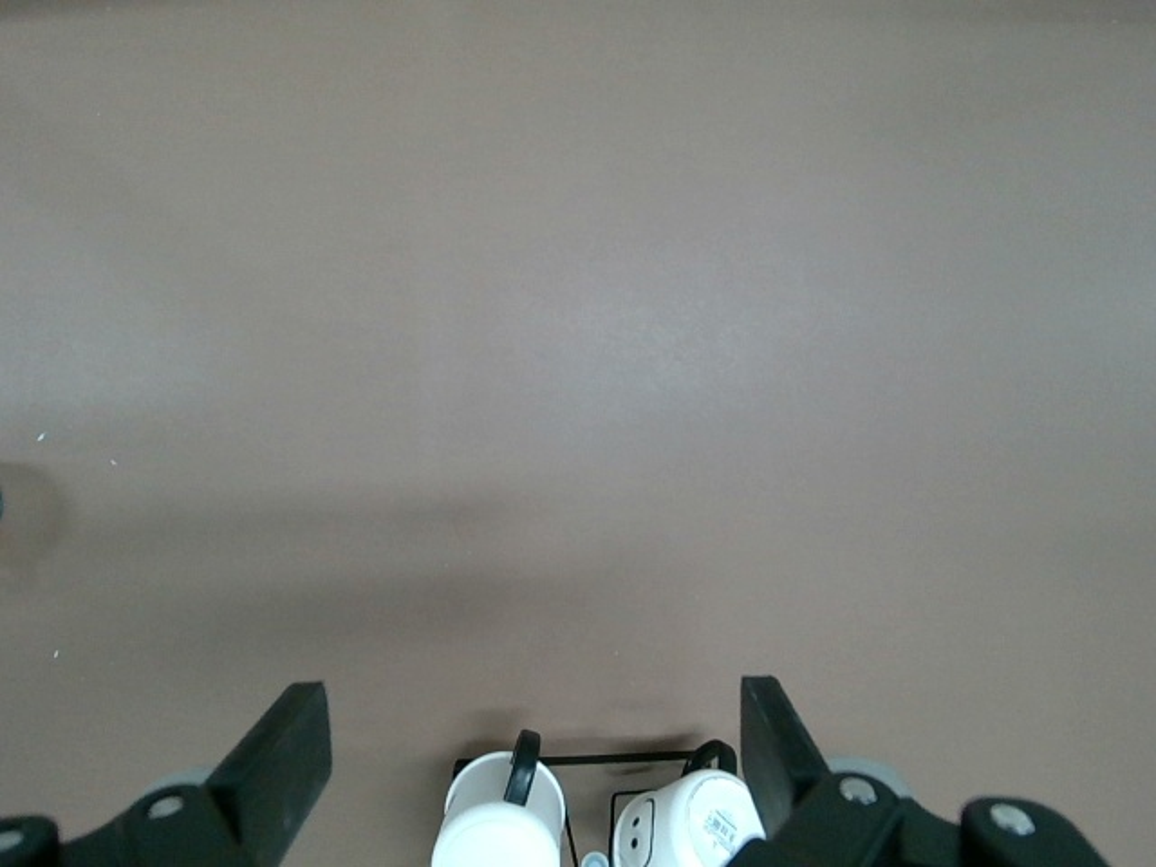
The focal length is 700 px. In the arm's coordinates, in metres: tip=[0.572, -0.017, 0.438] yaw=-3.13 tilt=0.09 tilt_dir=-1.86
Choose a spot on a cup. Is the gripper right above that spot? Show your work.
Cup: at (503, 820)
Spot straight below the gripper: (551, 491)
Gap right in the picture ≈ -0.033 m
Gap up in the picture ≈ -0.201 m
Picture right, in the arm's axes = (cos(yaw), sin(yaw)) = (cos(-3.13), sin(-3.13)) = (-1.000, -0.012)
Picture up, in the arm's axes = (-sin(yaw), cos(yaw)) = (0.012, -1.000)
Move = gap right * picture right + gap up * picture up = -0.033 * (-1.000, -0.012) + (-0.201) * (0.012, -1.000) = (0.031, 0.201) m
New position = tip + move = (0.572, -0.017) + (0.031, 0.201) = (0.603, 0.184) m
Length of the move = sqrt(0.031^2 + 0.201^2) = 0.203 m
Lined up (within 0.02 m)? 0.203 >= 0.02, so no
